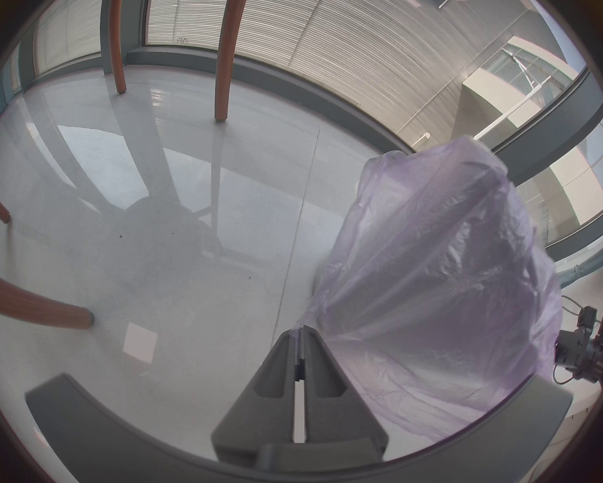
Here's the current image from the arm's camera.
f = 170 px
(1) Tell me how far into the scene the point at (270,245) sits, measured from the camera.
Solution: The depth is 246 millimetres.
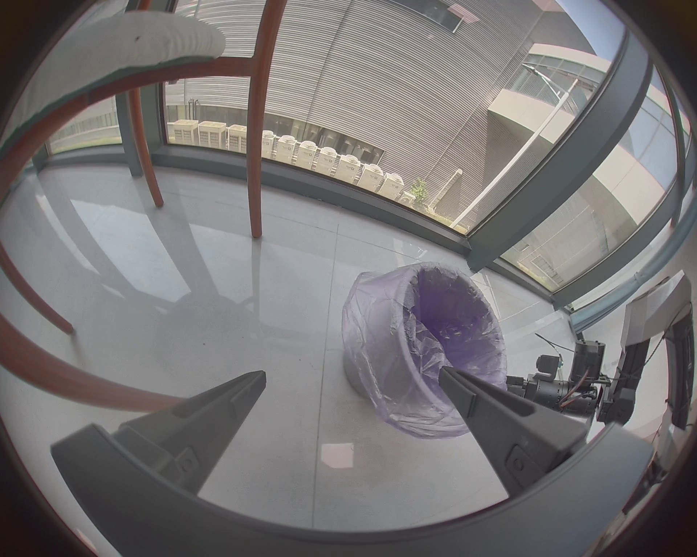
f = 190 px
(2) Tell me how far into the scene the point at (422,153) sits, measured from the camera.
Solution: The depth is 545 millimetres.
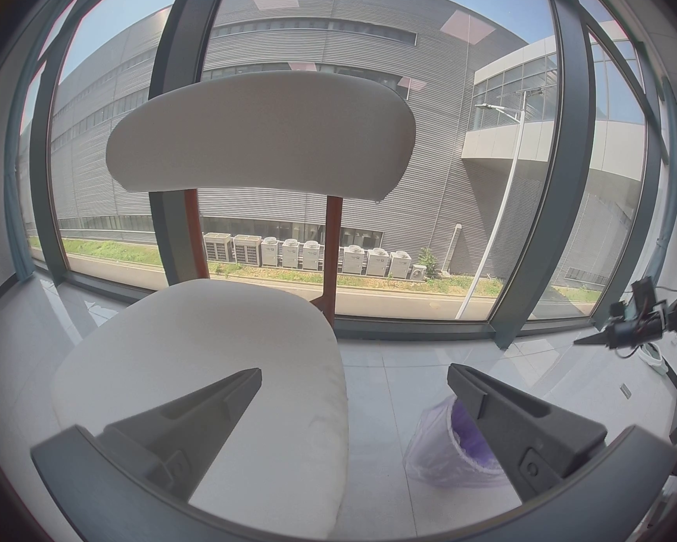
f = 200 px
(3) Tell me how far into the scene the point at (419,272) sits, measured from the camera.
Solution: The depth is 785 millimetres.
